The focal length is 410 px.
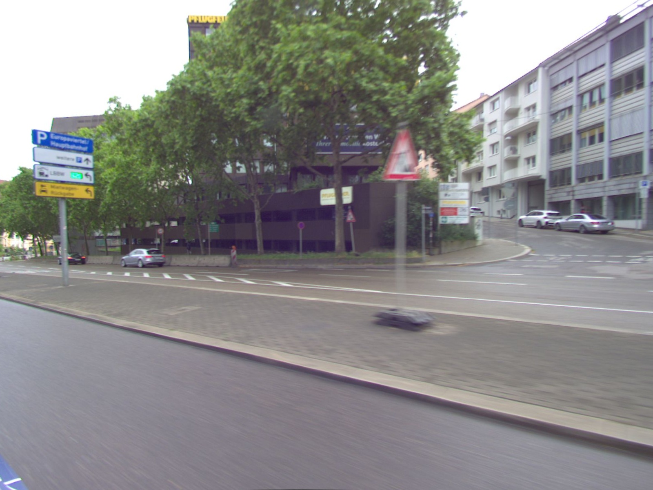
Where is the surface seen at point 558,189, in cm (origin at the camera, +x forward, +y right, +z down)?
(4227, 2312, -542)

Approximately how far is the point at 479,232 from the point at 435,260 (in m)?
5.30

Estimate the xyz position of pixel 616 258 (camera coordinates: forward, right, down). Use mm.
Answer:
(19758, 13435, 601)

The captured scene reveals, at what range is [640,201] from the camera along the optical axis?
34913 millimetres

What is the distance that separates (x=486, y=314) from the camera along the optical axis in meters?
6.78

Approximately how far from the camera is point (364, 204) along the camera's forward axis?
30.6 m

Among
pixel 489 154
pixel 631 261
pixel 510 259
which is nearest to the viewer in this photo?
pixel 631 261

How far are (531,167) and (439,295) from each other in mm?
40051

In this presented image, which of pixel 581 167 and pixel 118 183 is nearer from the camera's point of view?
pixel 118 183

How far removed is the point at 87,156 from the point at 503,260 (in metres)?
19.6

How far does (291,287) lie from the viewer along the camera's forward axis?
13.0m

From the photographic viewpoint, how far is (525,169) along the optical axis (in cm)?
4555

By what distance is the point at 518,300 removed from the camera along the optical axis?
963cm

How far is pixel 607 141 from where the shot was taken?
36.1 m

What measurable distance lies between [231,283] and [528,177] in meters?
40.6

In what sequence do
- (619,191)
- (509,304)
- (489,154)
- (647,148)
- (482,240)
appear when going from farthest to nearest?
1. (489,154)
2. (619,191)
3. (647,148)
4. (482,240)
5. (509,304)

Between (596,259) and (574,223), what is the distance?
15029 mm

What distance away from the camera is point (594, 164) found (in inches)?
1577

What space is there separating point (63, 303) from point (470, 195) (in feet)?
79.9

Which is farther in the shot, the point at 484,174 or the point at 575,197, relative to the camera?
the point at 484,174

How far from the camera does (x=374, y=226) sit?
99.7ft

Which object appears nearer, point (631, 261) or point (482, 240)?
point (631, 261)

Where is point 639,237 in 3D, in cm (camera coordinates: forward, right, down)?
(2839, 2076, -49)
